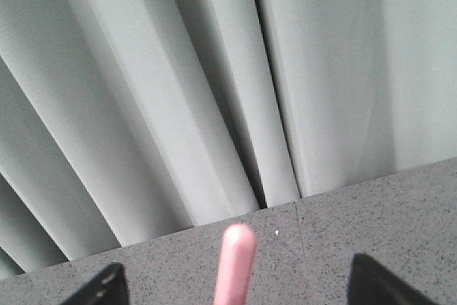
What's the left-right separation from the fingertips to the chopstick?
Looks like 5 mm to the left.
